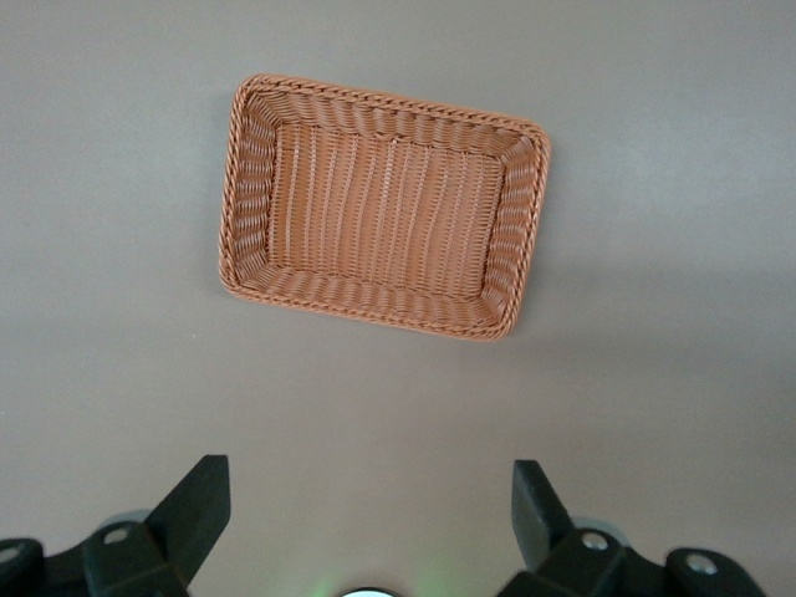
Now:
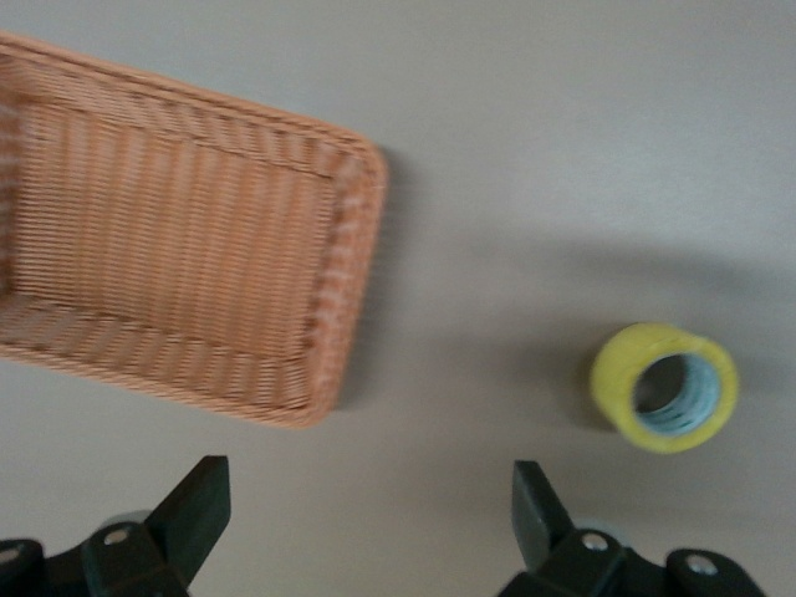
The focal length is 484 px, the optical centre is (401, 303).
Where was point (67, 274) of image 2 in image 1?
[305, 246]
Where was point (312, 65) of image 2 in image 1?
[479, 77]
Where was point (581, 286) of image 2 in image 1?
[686, 223]
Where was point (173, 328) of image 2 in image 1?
[381, 280]
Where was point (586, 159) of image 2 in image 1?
[684, 126]
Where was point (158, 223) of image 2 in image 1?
[370, 202]
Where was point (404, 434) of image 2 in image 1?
[556, 349]
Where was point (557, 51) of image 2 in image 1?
[658, 48]
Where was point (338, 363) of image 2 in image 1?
[519, 288]
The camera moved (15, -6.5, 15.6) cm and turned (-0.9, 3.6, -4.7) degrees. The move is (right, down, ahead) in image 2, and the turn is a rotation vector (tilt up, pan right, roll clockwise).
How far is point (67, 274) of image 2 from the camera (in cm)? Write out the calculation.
In image 1: (305, 246)
Lens distortion: small
Corrected for the turn = (305, 246) rotated by (0.9, -3.6, 4.7) degrees = (278, 228)
Parallax in x = 278 - 67 = 211 px
Pixels from centre = 278 - 401 = -123 px
Depth = (focal length * move right - pixels from centre * move ahead) / parallax = (484 * 15 - (-123) * 15.6) / 211 = (7260 - (-1918.8)) / 211 = 9178.8 / 211 = 43.5 cm
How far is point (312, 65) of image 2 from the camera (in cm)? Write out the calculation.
In image 1: (479, 77)
Lens distortion: small
Corrected for the turn = (479, 77) rotated by (0.9, -3.6, 4.7) degrees = (467, 76)
Parallax in x = 467 - 312 = 155 px
Pixels from centre = 467 - 401 = 66 px
Depth = (focal length * move right - pixels from centre * move ahead) / parallax = (484 * 15 - 66 * 15.6) / 155 = (7260 - 1029.6) / 155 = 6230.4 / 155 = 40.2 cm
